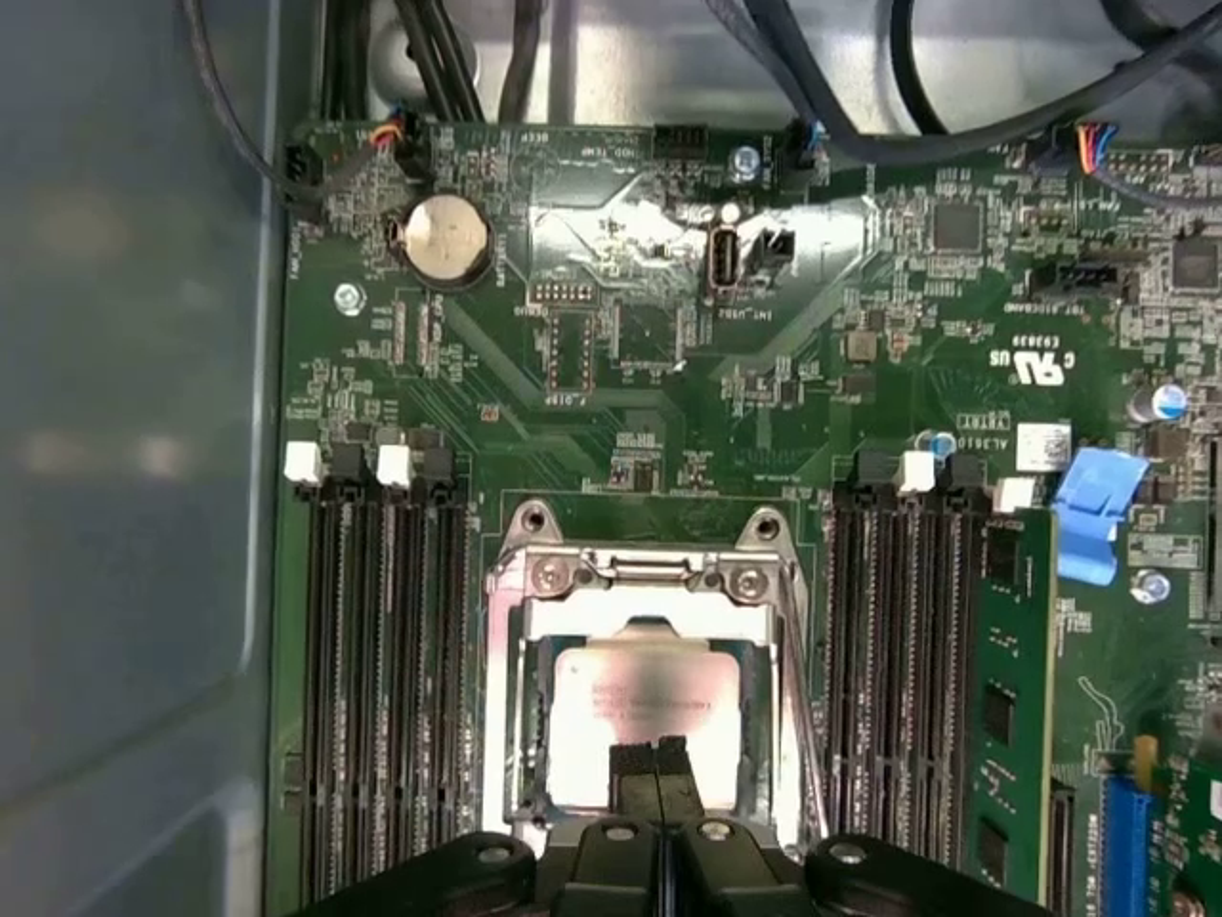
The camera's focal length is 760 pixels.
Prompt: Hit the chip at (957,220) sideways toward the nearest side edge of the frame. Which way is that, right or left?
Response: right

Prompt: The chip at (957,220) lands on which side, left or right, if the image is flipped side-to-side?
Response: left

